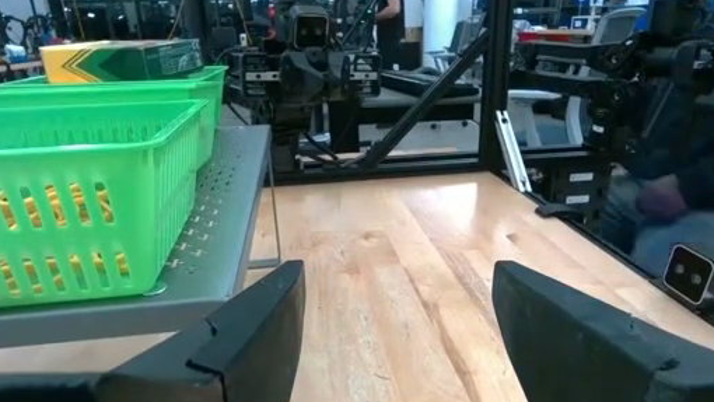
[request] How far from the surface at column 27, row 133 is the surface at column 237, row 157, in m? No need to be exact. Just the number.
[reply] 0.13
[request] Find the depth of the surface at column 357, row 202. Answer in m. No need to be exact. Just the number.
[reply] 0.68
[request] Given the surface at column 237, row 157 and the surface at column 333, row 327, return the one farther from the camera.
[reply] surface at column 333, row 327
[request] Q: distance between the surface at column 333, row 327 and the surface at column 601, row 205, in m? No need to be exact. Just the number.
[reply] 0.69
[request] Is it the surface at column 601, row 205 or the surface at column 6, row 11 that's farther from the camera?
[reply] surface at column 6, row 11
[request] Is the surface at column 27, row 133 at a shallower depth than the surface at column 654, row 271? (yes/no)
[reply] yes
